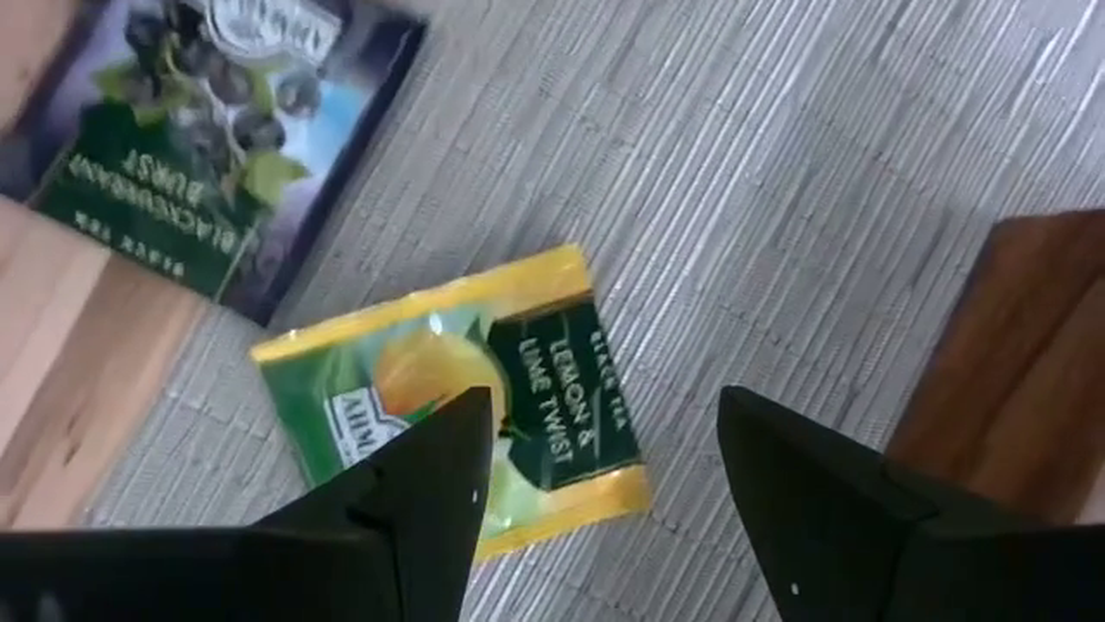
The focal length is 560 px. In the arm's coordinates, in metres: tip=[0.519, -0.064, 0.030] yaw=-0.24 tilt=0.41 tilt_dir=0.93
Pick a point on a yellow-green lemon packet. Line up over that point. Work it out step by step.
Yellow-green lemon packet: at (558, 401)
Going straight down, the gripper lands at: (587, 392)
Gap right in the image ≈ -0.007 m
Gap up in the image ≈ -0.003 m
Image right, in the arm's axes = (cos(yaw), sin(yaw)) = (cos(-0.24), sin(-0.24)) = (0.971, -0.238)
Image up, in the arm's axes = (-sin(yaw), cos(yaw)) = (0.238, 0.971)
Move = gap right * image right + gap up * image up = -0.007 * (0.971, -0.238) + (-0.003) * (0.238, 0.971) = (-0.008, -0.001) m
Target = tip + move = (0.519, -0.064) + (-0.008, -0.001) = (0.511, -0.065) m
Length of the move = sqrt((-0.008)^2 + (-0.001)^2) = 0.008 m
Lined up already (within 0.02 m)? 0.008 < 0.02, so yes
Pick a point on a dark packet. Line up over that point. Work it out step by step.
Dark packet: at (190, 104)
Going straight down, the gripper lands at: (587, 392)
Gap right in the image ≈ -0.086 m
Gap up in the image ≈ 0.062 m
Image right, in the arm's axes = (cos(yaw), sin(yaw)) = (cos(-0.24), sin(-0.24)) = (0.971, -0.238)
Image up, in the arm's axes = (-sin(yaw), cos(yaw)) = (0.238, 0.971)
Move = gap right * image right + gap up * image up = -0.086 * (0.971, -0.238) + 0.062 * (0.238, 0.971) = (-0.069, 0.081) m
Target = tip + move = (0.519, -0.064) + (-0.069, 0.081) = (0.450, 0.017) m
Length of the move = sqrt((-0.069)^2 + 0.081^2) = 0.106 m
Lined up already (within 0.02 m)? 0.106 >= 0.02, so no
